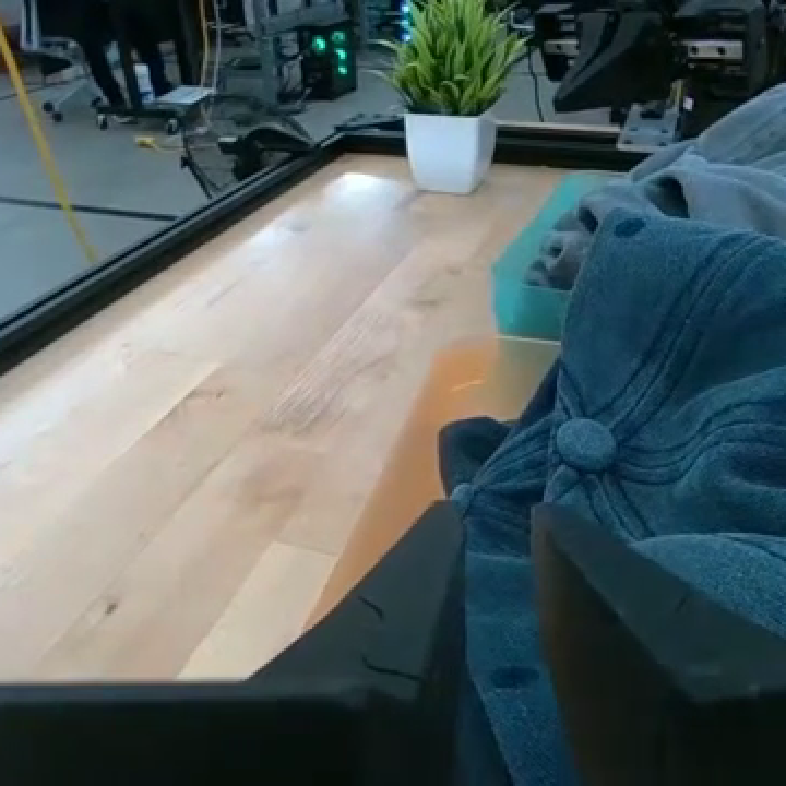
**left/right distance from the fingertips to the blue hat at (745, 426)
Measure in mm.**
About 67 millimetres right, I think.

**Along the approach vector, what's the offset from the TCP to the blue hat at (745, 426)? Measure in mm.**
60 millimetres or so.

